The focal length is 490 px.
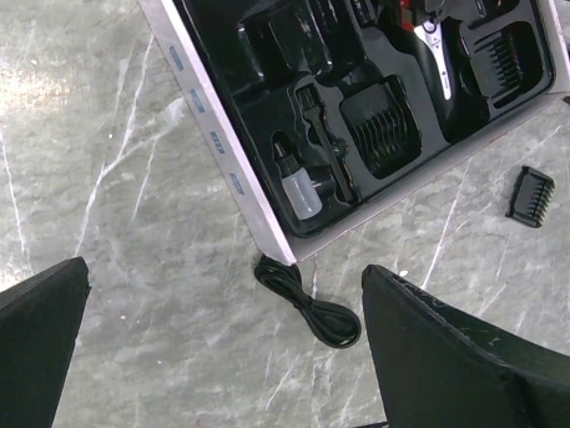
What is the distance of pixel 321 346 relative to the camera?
0.404m

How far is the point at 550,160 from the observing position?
0.482 meters

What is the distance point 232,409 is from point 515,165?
33.2 cm

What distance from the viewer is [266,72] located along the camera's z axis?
1.066 ft

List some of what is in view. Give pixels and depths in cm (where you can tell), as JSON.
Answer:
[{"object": "coiled black cable", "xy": [313, 306]}, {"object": "box", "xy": [213, 124], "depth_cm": 29.9}, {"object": "small clear bottle", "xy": [303, 189]}]

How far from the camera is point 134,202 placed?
330mm

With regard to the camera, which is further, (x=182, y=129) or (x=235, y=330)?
(x=235, y=330)

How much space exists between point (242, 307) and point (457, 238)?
0.205 m

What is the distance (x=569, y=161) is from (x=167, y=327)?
1.339ft

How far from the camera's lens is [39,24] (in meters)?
0.293

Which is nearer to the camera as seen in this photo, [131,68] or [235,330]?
[131,68]

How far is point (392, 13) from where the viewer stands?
1.110ft

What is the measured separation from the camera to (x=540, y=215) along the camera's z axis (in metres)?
0.472

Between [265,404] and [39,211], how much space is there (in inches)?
8.95

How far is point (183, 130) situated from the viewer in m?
0.338

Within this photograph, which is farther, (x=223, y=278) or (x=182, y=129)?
(x=223, y=278)

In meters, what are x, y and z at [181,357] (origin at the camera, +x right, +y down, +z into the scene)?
(-0.077, 0.107, 0.357)

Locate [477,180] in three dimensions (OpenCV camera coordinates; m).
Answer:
(0.170, -0.030, 0.448)
